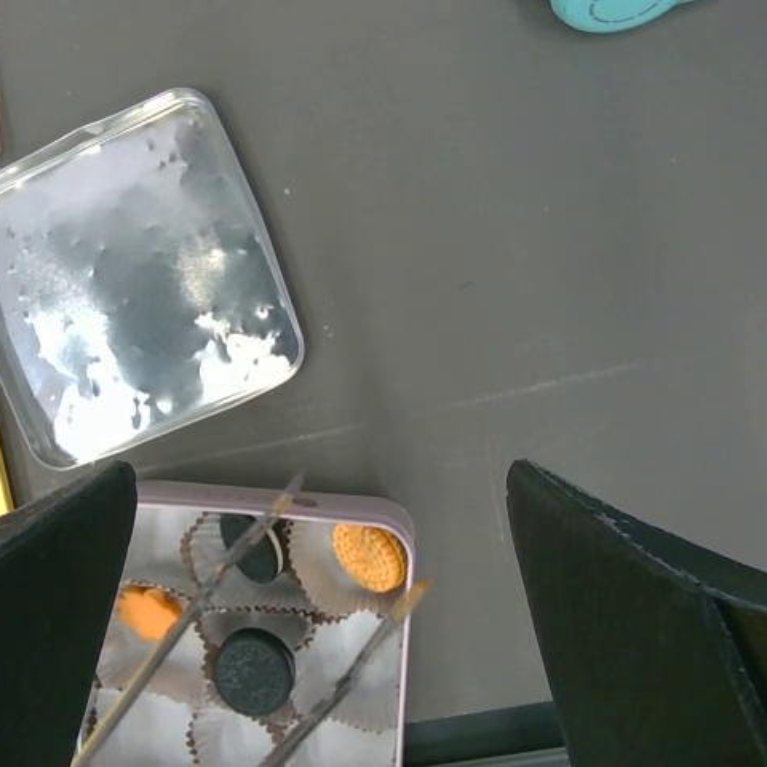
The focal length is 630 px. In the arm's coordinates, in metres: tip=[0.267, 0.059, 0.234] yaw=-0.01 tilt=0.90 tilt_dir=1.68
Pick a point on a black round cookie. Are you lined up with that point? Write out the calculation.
Black round cookie: at (256, 670)
Going straight down, the gripper lands at: (379, 430)
Gap right in the image ≈ -0.063 m
Gap up in the image ≈ -0.128 m
Image right, in the arm's axes = (cos(yaw), sin(yaw)) = (cos(-0.01), sin(-0.01)) = (1.000, -0.010)
Image up, in the arm's axes = (-sin(yaw), cos(yaw)) = (0.010, 1.000)
Move = gap right * image right + gap up * image up = -0.063 * (1.000, -0.010) + (-0.128) * (0.010, 1.000) = (-0.064, -0.127) m
New position = tip + move = (0.267, 0.059) + (-0.064, -0.127) = (0.203, -0.068) m
Length of the move = sqrt((-0.064)^2 + (-0.127)^2) = 0.142 m
Lined up (within 0.02 m)? 0.142 >= 0.02, so no
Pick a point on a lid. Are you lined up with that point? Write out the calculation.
Lid: at (120, 267)
Going straight down, the gripper lands at: (379, 430)
Gap right in the image ≈ -0.159 m
Gap up in the image ≈ 0.097 m
Image right, in the arm's axes = (cos(yaw), sin(yaw)) = (cos(-0.01), sin(-0.01)) = (1.000, -0.010)
Image up, in the arm's axes = (-sin(yaw), cos(yaw)) = (0.010, 1.000)
Move = gap right * image right + gap up * image up = -0.159 * (1.000, -0.010) + 0.097 * (0.010, 1.000) = (-0.158, 0.099) m
New position = tip + move = (0.267, 0.059) + (-0.158, 0.099) = (0.109, 0.158) m
Length of the move = sqrt((-0.158)^2 + 0.099^2) = 0.186 m
Lined up (within 0.02 m)? 0.186 >= 0.02, so no
